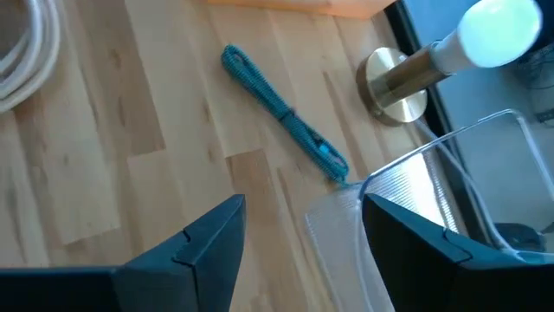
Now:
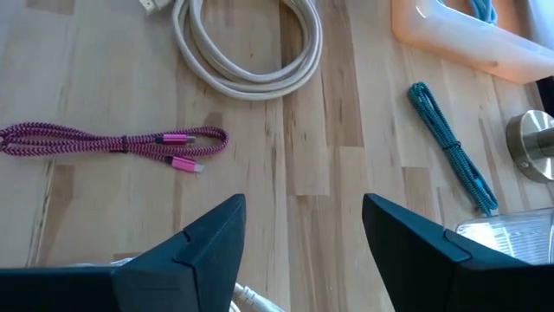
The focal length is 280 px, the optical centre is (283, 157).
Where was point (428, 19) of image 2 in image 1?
out of view
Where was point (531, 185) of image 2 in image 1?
[391, 131]
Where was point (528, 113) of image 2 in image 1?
[375, 52]
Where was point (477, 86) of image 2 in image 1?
[316, 32]
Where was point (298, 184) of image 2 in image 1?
[64, 228]
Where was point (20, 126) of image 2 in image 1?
out of view
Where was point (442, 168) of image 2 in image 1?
[282, 143]
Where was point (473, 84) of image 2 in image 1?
[310, 31]
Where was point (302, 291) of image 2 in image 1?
out of view
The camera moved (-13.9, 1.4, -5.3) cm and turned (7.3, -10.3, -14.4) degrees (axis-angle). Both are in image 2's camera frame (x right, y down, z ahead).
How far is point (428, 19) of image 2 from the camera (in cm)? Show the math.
Match in image 1: out of view, so can't triangulate
Depth: about 30.3 cm
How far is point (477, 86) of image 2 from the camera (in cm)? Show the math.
Match in image 1: (316, 32)
Lens distortion: small
Corrected for the turn = (316, 32) rotated by (-7.3, 10.3, 14.4) degrees = (392, 86)
Parallax in x = 392 - 477 = -85 px
Pixels from centre = 392 - 283 = 109 px
Depth = (focal length * move right - pixels from centre * move ahead) / parallax = (280 * (-13.9) - 109 * (-5.3)) / (-85) = (-3892 - (-577.7)) / (-85) = -3314.3 / (-85) = 39.0 cm
